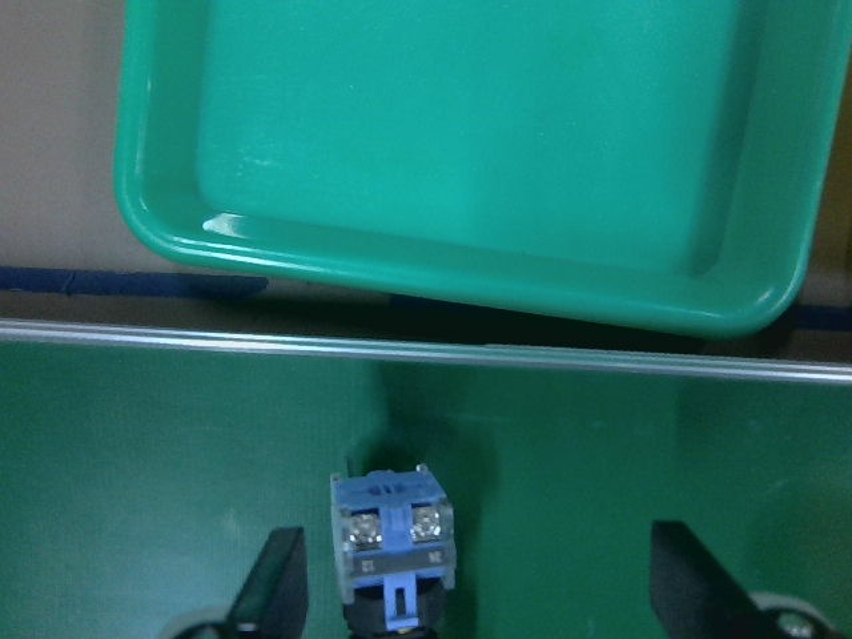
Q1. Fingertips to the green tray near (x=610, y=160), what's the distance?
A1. Roughly 15.6 cm

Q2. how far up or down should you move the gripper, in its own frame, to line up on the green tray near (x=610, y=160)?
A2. Up by 11.0 cm

